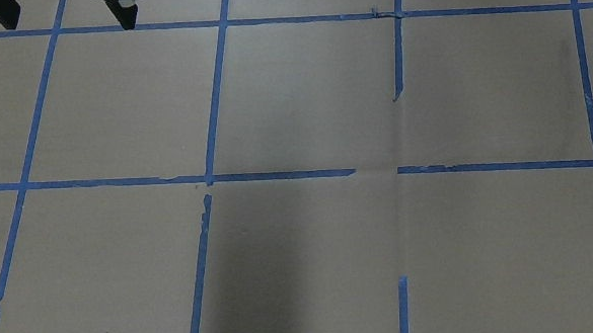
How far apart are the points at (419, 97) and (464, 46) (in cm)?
10.1
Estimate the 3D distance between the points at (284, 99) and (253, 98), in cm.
4.1
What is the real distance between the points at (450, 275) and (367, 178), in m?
0.16
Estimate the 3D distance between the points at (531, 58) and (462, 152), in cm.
16.8
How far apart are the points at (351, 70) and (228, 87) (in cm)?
16.6
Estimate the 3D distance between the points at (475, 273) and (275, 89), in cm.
36.2
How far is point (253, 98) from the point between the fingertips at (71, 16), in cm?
40.6
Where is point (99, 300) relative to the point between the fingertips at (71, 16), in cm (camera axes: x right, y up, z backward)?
-9.7, -26.5, -29.4
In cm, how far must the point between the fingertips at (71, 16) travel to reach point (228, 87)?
40.9
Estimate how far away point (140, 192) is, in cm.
89.8
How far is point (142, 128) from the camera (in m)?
0.94
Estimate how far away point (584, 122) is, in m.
0.90
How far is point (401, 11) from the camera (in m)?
0.99
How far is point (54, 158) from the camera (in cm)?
91.4
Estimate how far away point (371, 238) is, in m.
0.85
